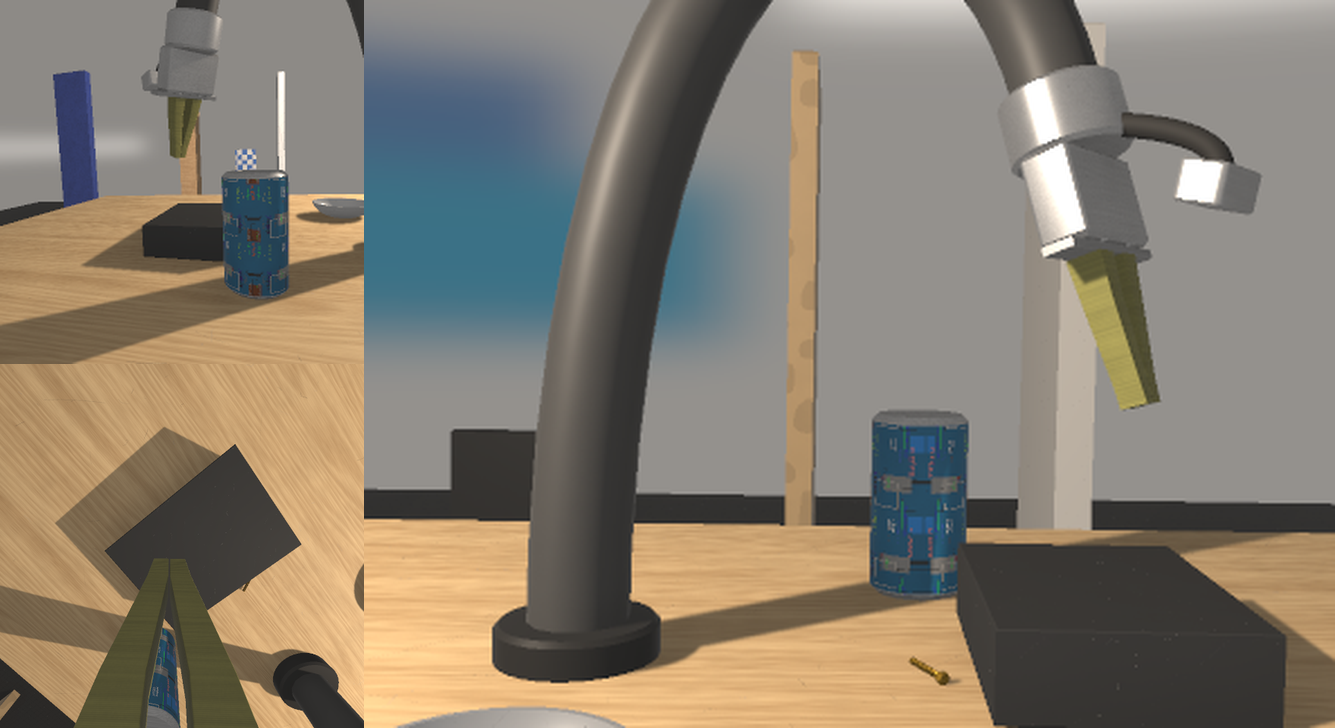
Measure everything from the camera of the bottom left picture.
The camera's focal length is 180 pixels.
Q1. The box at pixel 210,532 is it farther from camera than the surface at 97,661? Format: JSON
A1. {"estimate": false}

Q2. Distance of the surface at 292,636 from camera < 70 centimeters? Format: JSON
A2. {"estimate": true}

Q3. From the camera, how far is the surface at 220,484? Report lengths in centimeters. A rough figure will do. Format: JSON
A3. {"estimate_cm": 20}

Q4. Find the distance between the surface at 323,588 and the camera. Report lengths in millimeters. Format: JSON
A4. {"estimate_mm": 285}

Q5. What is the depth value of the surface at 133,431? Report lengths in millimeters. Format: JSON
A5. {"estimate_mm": 220}

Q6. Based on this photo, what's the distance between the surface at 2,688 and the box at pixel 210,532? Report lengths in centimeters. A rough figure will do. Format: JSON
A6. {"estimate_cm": 174}

